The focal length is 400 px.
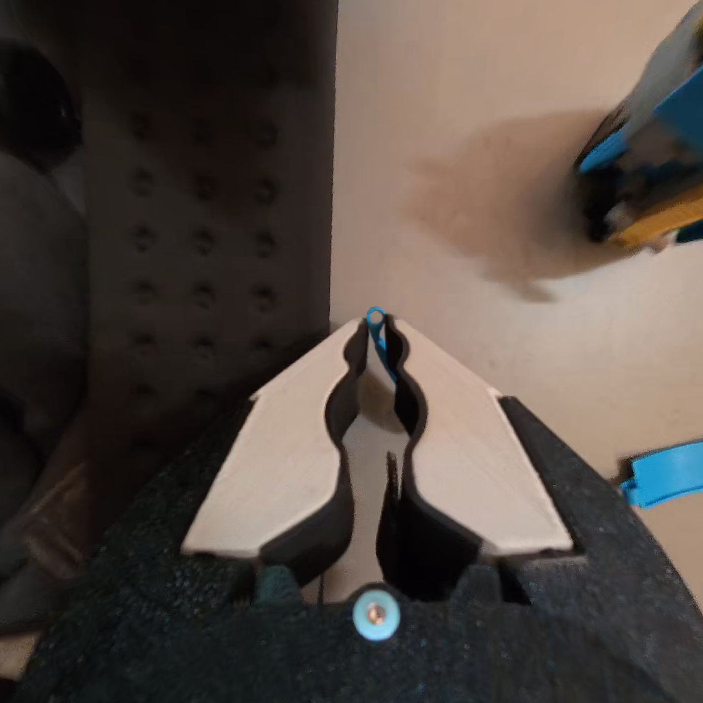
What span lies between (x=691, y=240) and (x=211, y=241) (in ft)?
0.642

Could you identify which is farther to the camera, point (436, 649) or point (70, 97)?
point (70, 97)

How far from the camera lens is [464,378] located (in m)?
0.099

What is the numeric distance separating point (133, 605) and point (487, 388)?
80mm

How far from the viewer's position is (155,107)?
0.540ft

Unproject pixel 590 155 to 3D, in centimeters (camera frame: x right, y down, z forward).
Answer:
(9.9, -8.1, 15.8)

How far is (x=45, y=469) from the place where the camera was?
20.3cm

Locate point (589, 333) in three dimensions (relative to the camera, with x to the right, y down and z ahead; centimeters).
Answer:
(11.4, -0.8, 18.0)

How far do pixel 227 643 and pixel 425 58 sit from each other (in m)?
0.216

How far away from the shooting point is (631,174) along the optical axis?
0.149 meters

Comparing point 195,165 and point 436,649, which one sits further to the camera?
point 195,165

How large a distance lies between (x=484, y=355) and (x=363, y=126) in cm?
11.8

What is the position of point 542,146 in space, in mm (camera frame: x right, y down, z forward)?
(89, -94, 178)

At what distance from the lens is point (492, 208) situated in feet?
0.591

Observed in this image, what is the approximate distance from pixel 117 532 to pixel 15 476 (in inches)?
6.24

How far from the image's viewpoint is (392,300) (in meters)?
0.184

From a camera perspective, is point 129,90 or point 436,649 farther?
point 129,90

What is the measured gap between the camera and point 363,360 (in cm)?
12.6

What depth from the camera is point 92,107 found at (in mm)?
166

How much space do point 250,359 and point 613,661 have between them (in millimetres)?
147

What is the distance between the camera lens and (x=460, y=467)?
0.075 m
